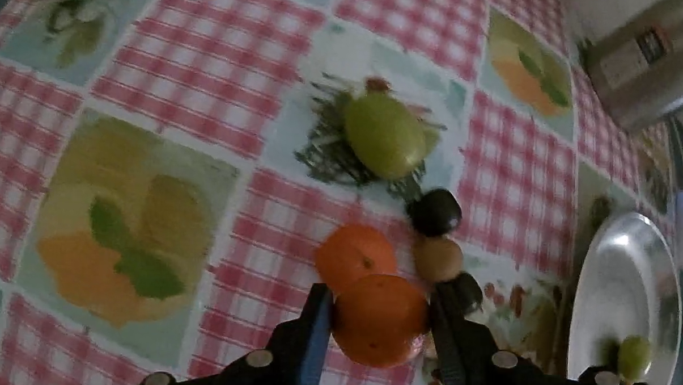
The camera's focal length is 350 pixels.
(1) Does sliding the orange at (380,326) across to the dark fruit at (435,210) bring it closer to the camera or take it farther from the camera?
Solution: farther
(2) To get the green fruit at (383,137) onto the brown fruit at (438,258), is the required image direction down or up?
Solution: down
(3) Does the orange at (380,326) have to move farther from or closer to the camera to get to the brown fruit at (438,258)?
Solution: farther
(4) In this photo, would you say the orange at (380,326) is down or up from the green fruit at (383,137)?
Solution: down
